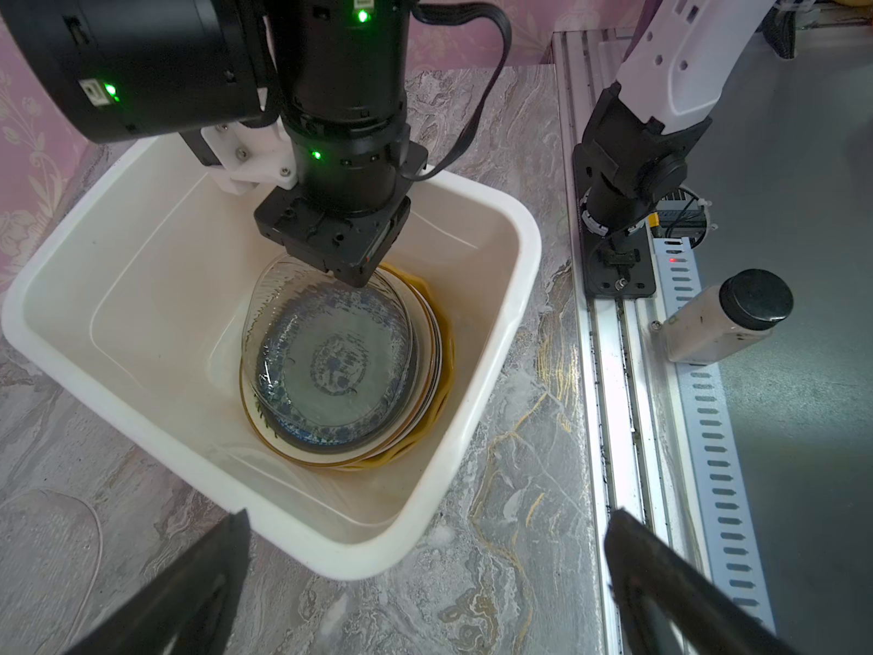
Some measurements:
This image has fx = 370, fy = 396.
Give me the position of the capped bottle, taking the gripper's closed fingertip point as the reference, in cm along the camera axes (x right, y down, z forward).
(23.3, -4.9, 19.3)
